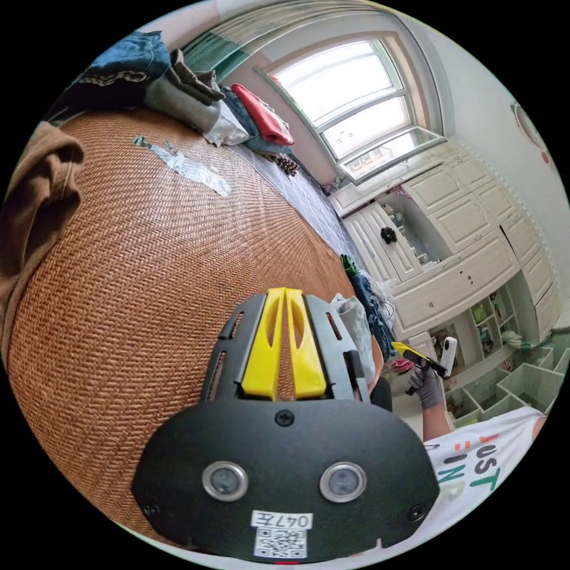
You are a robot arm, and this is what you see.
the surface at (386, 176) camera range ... 183.2 cm
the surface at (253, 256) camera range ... 31.4 cm
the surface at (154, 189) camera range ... 16.6 cm
